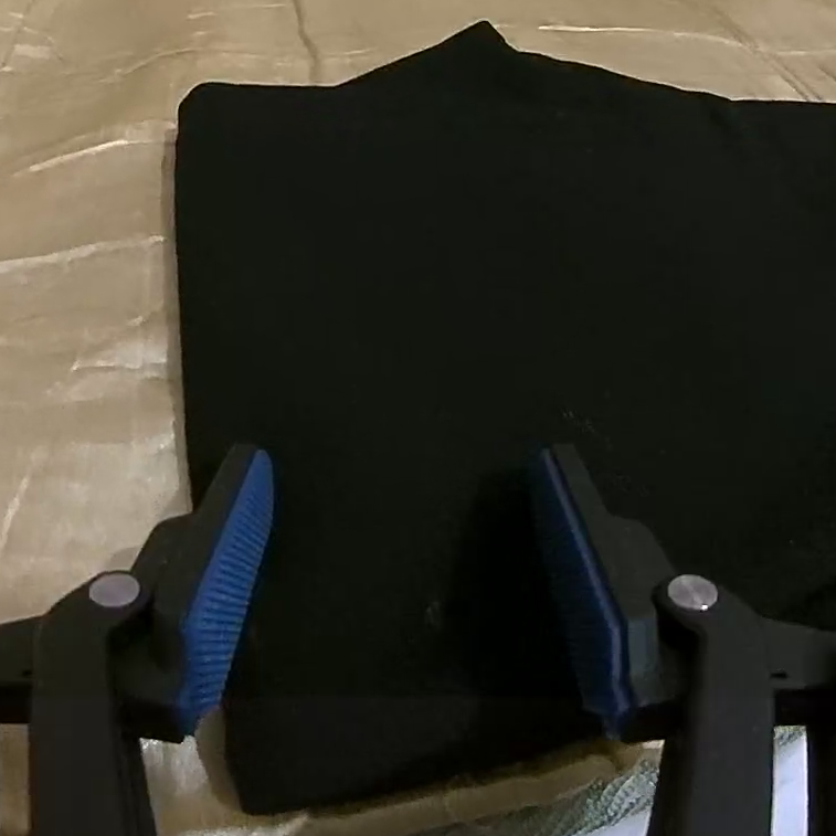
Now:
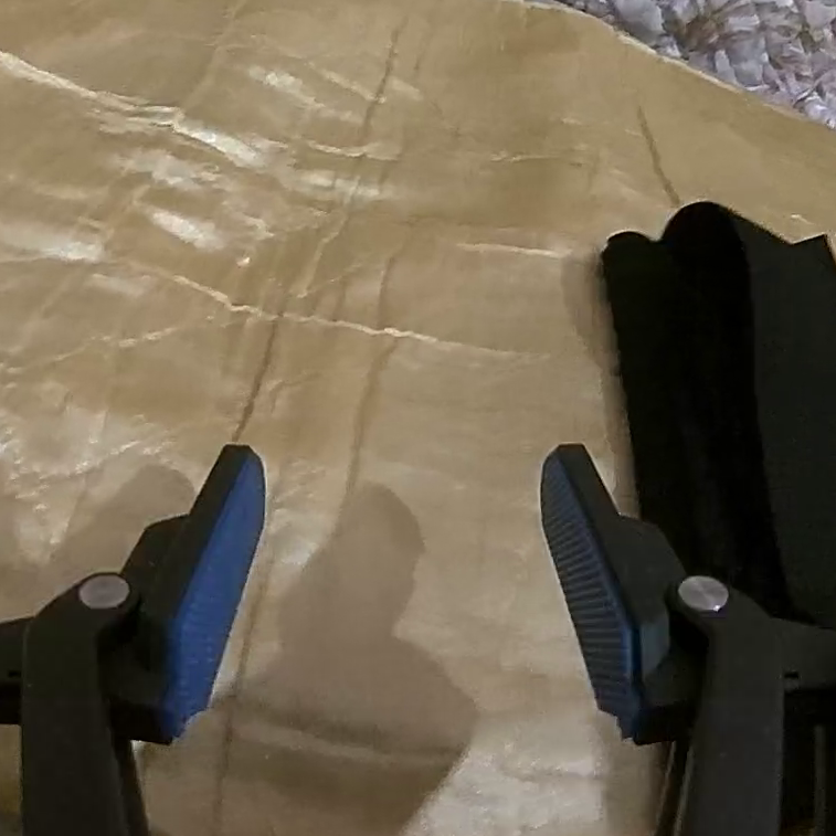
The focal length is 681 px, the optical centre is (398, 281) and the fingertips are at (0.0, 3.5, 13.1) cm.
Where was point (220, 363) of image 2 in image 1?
out of view
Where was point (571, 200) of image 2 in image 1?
[164, 86]
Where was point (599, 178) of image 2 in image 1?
[206, 57]
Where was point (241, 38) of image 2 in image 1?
out of view
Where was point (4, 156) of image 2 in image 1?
out of view
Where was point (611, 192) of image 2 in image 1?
[218, 65]
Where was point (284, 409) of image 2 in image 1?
out of view
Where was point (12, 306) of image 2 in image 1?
out of view
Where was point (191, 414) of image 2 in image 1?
out of view
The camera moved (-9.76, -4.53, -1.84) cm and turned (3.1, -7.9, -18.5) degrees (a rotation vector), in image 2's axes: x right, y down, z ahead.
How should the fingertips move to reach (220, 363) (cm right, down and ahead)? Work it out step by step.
In image 1: out of view, so can't triangulate
Depth ~ 17.3 cm
Right of the camera ~ -4.7 cm
Down from the camera ~ 2.1 cm
Offset = (right, down, depth) - fingertips = (-4.7, 2.1, 17.3) - (0.0, 3.5, 13.1) = (-4.7, -1.4, 4.2) cm
Would the fingertips close on that exact spot? no
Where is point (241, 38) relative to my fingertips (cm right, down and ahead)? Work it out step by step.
In image 1: out of view, so can't triangulate
Depth ~ 29.2 cm
Right of the camera ~ -7.2 cm
Down from the camera ~ -11.2 cm
Offset = (right, down, depth) - fingertips = (-7.2, -11.2, 29.2) - (0.0, 3.5, 13.1) = (-7.2, -14.7, 16.1) cm
Would the fingertips close on that exact spot? no
